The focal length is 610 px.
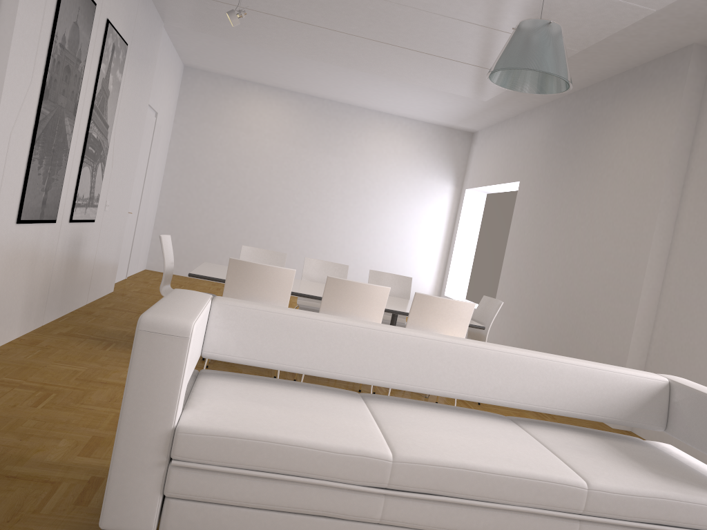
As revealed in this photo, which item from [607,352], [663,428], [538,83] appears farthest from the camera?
[607,352]

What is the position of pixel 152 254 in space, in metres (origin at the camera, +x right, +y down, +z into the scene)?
(-3.41, 0.04, 10.41)

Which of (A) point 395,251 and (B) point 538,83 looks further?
(A) point 395,251

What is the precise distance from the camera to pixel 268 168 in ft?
34.8

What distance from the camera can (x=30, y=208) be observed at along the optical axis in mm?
4314

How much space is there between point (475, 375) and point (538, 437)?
38cm

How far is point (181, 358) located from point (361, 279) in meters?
8.96

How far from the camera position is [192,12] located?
6.78 metres

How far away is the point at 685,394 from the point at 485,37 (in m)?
3.97

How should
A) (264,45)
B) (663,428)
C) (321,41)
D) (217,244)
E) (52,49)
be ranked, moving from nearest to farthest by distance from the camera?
(663,428)
(52,49)
(321,41)
(264,45)
(217,244)

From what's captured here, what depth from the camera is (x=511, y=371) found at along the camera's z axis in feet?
9.40

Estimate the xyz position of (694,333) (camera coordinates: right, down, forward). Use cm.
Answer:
(278, 66, 498)

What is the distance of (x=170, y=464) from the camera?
205cm

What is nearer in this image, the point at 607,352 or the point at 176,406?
the point at 176,406

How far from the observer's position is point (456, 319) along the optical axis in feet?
15.0

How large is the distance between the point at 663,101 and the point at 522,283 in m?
2.95

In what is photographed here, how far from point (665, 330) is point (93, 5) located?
5447 millimetres

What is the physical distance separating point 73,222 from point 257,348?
3.46 meters

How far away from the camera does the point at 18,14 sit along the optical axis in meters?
3.60

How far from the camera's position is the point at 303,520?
2.12 metres

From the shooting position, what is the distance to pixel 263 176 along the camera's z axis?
417 inches

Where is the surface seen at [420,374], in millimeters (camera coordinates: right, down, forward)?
(303, 556, 2784)

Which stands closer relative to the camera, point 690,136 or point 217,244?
point 690,136
